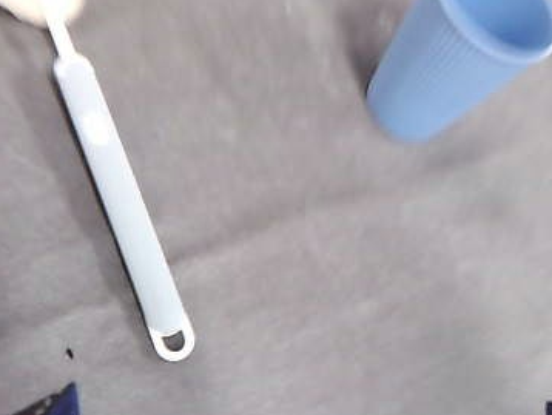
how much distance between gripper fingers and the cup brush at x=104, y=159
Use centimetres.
approximately 25.8 centimetres

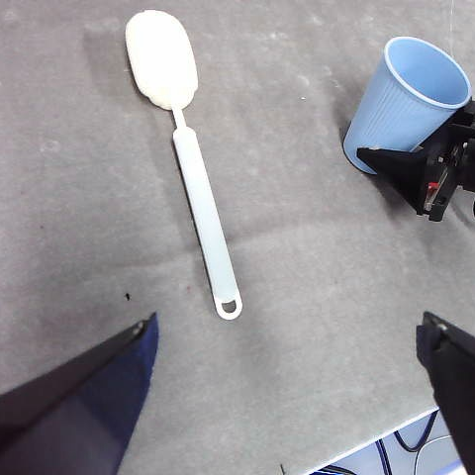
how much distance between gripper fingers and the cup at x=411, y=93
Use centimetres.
approximately 27.1 centimetres

